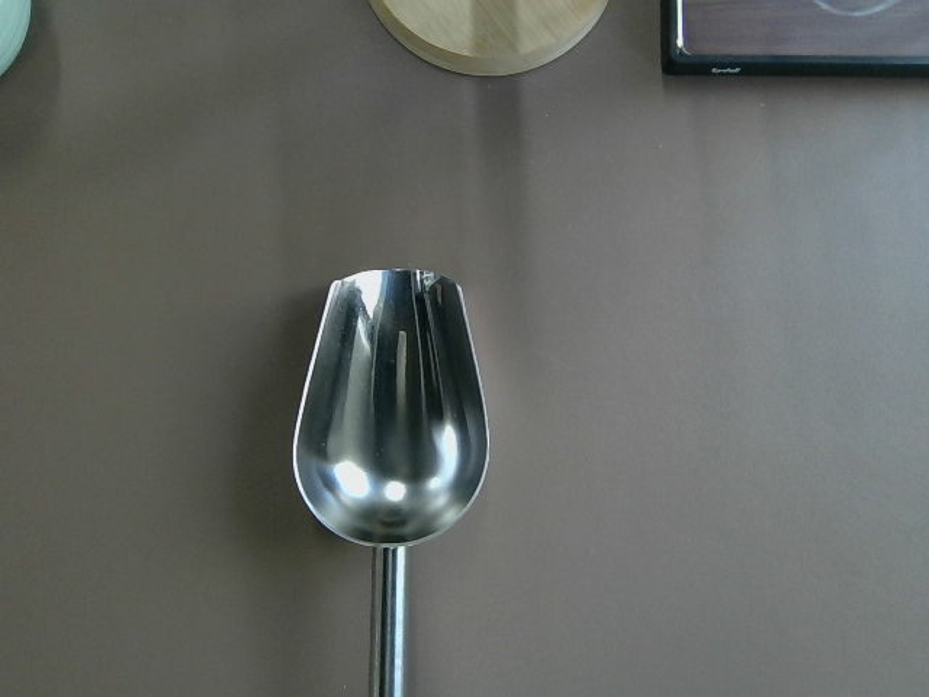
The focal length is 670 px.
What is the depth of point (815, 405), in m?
0.37
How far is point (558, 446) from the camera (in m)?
0.37
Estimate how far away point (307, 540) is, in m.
0.37
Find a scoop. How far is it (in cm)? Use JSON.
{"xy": [394, 437], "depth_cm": 33.8}
